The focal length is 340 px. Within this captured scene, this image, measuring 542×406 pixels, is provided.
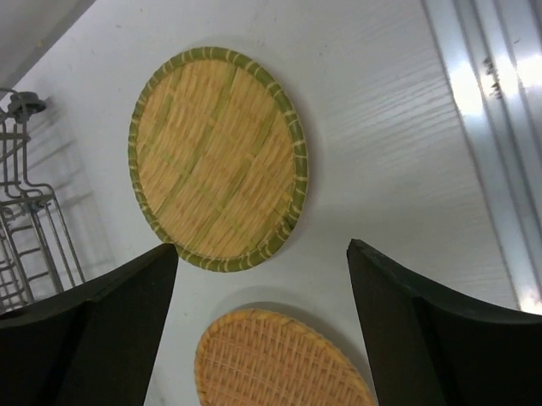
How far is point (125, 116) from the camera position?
337 mm

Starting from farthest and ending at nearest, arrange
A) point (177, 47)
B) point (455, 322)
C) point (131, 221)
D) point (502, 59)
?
1. point (131, 221)
2. point (177, 47)
3. point (502, 59)
4. point (455, 322)

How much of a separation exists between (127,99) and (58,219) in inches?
7.95

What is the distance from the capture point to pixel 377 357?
0.107m

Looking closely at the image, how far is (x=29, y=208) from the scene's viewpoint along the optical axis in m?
0.372

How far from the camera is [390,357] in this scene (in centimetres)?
9.4

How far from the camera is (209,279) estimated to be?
0.322m

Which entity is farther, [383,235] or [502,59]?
[383,235]

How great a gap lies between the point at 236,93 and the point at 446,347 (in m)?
0.232

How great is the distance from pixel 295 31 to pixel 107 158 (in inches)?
9.46

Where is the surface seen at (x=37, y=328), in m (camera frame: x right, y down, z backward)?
(-0.044, 0.024, -0.063)

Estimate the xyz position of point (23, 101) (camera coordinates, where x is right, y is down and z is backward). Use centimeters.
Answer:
(-26.0, -10.7, -35.4)

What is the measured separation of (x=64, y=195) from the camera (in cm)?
41.5

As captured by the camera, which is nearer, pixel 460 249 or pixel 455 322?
pixel 455 322

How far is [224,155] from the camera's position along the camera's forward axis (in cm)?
27.9

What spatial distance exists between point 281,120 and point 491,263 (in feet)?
0.539

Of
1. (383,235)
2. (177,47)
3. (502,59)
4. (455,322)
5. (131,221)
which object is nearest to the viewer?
(455,322)

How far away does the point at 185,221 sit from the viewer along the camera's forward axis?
0.303 m

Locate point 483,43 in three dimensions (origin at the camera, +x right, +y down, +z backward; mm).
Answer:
(121, -91, -190)

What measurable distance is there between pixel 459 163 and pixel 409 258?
0.230 ft

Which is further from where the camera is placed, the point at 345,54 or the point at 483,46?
the point at 345,54

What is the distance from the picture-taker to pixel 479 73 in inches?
7.59

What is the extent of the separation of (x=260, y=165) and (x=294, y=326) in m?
0.126
